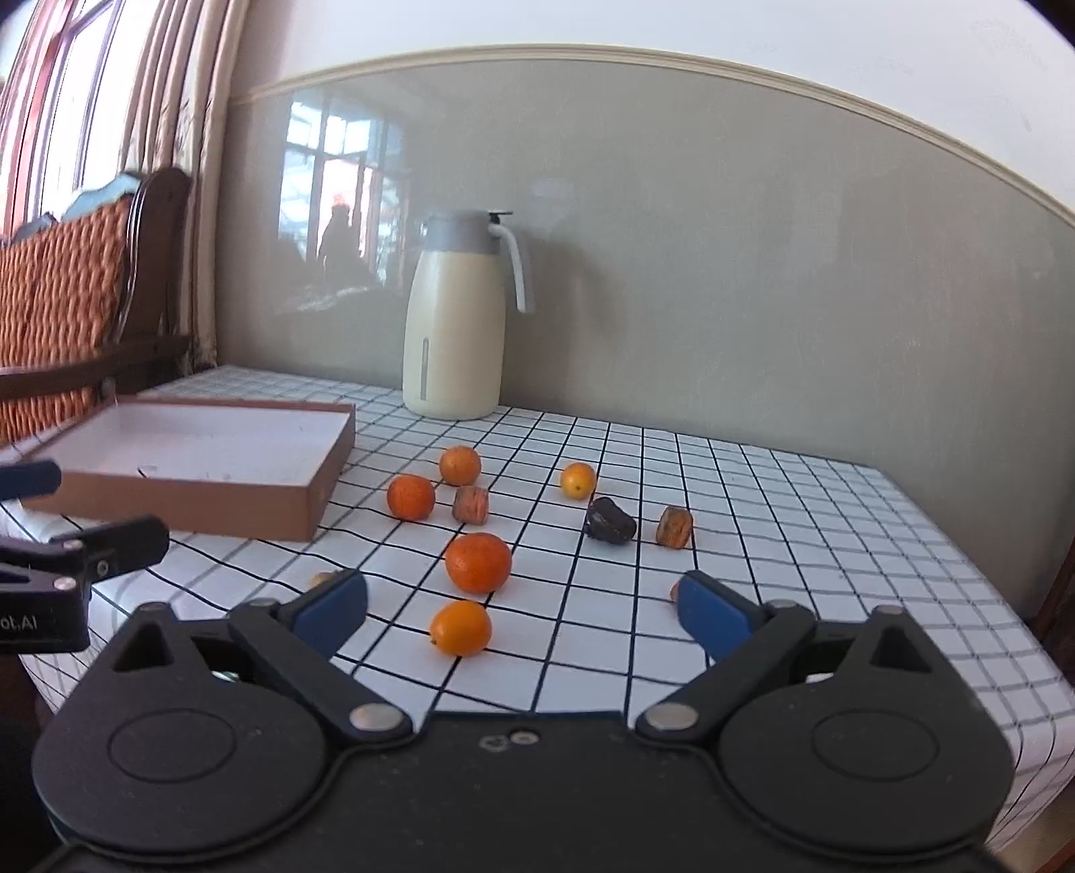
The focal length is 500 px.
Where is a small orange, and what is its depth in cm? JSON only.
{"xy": [461, 628], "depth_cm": 25.8}
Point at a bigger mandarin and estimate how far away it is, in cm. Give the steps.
Location: (479, 563)
Edge pixels: (444, 564), (512, 564)
Size in pixels = 512 - 444 = 68 px
True size: about 4.4 cm
Depth = focal length * true size / size in pixels = 500 * 4.4 / 68 = 32.4 cm
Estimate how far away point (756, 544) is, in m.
0.41
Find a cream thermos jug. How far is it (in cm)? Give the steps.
Location: (454, 330)
Edge pixels: (407, 307), (506, 318)
Size in pixels = sqrt((506 - 407)^2 + (318 - 307)^2) = 100 px
True size: about 13.0 cm
Depth = focal length * true size / size in pixels = 500 * 13.0 / 100 = 65.0 cm
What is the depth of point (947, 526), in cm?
65.3
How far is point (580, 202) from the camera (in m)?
0.65
